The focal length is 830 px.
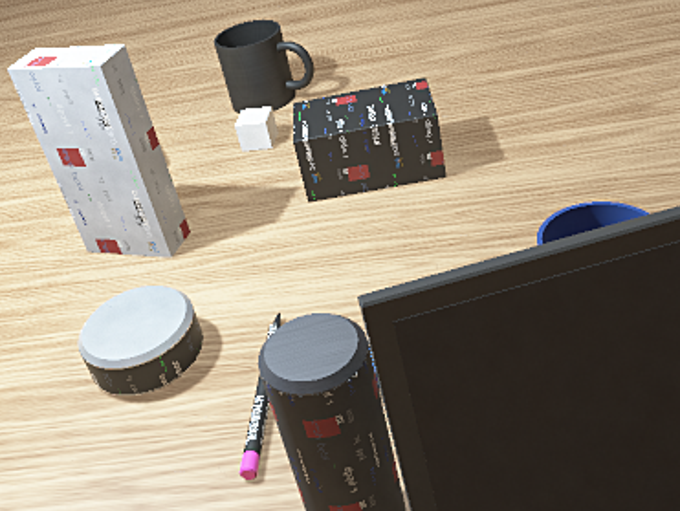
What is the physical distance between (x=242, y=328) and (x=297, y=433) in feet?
0.76

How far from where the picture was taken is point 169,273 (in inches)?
27.15

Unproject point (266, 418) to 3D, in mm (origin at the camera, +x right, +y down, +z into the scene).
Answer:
(-47, 104, 536)

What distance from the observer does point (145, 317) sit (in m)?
0.59

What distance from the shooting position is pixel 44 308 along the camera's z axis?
0.68 meters

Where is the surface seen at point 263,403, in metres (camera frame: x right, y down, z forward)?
(-0.050, 0.095, 0.540)

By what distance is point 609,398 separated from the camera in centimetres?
30.3

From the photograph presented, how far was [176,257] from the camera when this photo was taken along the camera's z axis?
0.71 meters

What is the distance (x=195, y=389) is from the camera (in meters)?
0.58

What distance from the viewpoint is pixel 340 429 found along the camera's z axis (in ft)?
1.28

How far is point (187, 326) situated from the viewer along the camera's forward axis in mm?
581

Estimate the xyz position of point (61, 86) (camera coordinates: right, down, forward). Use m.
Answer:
(-0.215, -0.130, 0.622)

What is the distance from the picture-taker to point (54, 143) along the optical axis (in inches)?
26.16
